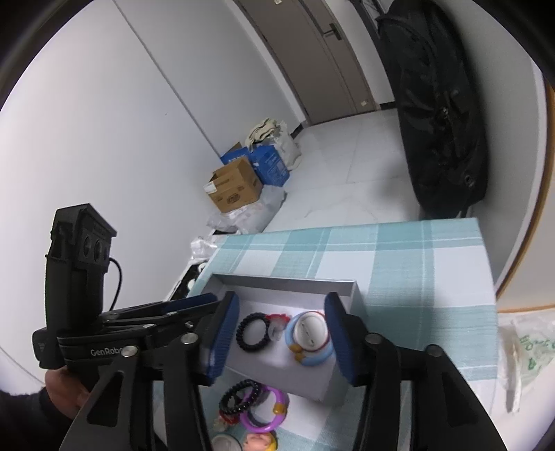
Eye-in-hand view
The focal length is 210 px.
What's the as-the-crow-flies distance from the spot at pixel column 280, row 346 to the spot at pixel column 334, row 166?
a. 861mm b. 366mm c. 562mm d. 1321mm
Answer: d
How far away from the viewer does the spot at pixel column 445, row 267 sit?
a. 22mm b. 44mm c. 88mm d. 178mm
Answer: d
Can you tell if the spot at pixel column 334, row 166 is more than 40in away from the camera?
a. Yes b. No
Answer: a
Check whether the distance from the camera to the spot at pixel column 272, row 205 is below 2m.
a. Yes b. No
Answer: a
